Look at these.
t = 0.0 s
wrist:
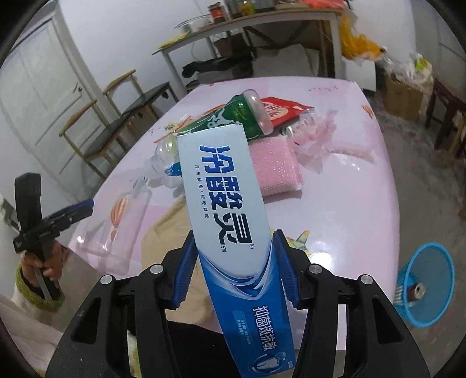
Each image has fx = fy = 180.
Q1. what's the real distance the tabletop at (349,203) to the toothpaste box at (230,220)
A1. 5.6 in

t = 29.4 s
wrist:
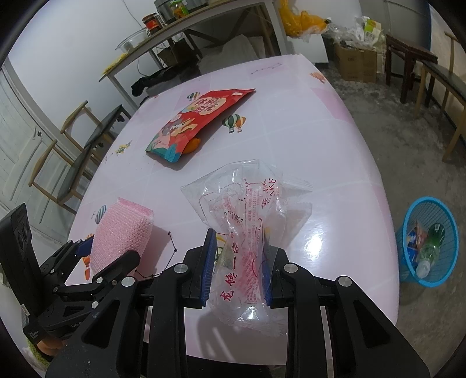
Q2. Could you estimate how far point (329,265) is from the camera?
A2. 4.6 in

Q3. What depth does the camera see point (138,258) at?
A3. 5.4 in

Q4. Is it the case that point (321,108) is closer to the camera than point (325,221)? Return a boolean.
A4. false

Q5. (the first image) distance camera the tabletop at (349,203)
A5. 6.7 in

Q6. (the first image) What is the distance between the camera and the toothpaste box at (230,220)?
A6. 4.1 in

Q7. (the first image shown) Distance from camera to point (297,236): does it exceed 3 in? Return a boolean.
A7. true

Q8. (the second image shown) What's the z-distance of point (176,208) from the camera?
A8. 7.8 in

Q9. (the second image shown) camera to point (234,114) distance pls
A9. 10.5 in

